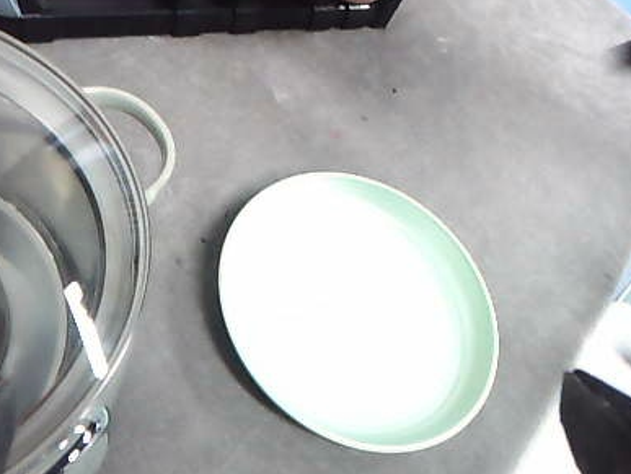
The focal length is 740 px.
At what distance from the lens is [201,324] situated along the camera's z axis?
0.473m

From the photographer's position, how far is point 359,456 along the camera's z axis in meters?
0.467

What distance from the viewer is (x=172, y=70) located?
577 millimetres

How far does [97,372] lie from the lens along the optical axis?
29.5 centimetres

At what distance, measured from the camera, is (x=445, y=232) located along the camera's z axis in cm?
57.1

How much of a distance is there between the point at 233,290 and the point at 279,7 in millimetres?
275

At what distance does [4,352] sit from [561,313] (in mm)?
416

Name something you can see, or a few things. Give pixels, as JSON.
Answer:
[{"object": "glass lid", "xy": [0, 201]}]

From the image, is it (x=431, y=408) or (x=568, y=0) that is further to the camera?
(x=568, y=0)

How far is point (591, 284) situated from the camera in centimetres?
62.8

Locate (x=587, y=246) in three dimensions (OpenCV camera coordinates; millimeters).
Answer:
(236, 8, 650)

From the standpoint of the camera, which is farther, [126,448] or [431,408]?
[431,408]

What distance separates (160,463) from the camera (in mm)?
419

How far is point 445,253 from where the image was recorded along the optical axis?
1.886 feet

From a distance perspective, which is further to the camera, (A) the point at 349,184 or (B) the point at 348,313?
(A) the point at 349,184

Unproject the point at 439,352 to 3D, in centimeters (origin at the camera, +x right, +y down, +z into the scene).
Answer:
(8.8, 8.2, 53.2)

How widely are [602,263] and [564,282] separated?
54 millimetres

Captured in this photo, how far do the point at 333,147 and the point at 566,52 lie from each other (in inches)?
13.85
